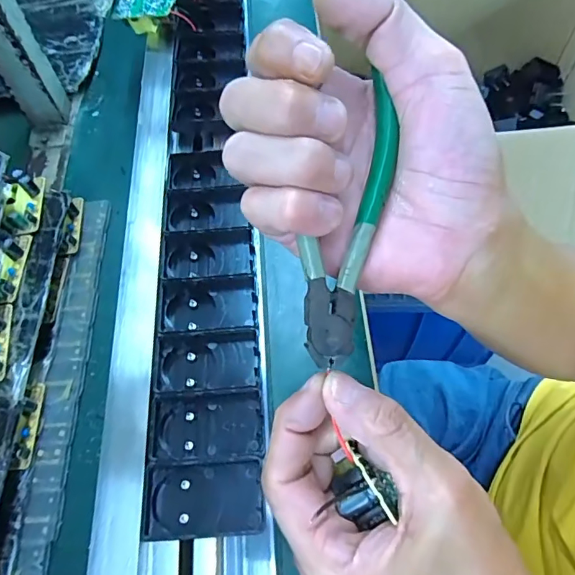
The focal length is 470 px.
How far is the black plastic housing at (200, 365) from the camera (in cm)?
32.5
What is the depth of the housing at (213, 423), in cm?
30.8
